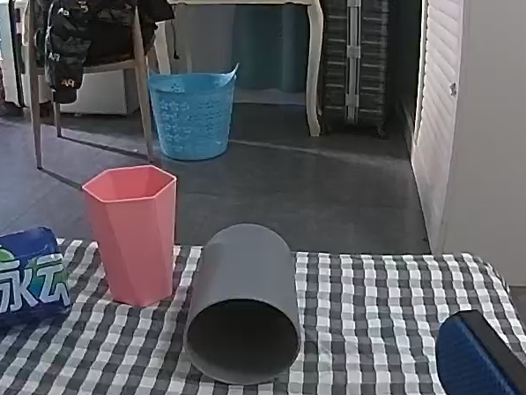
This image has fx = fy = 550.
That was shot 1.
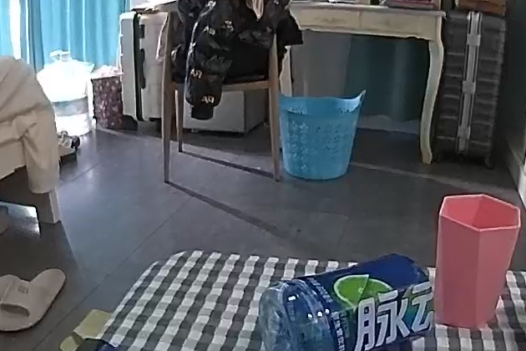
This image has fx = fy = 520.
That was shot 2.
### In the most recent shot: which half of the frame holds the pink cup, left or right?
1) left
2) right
2

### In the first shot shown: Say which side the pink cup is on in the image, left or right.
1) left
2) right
1

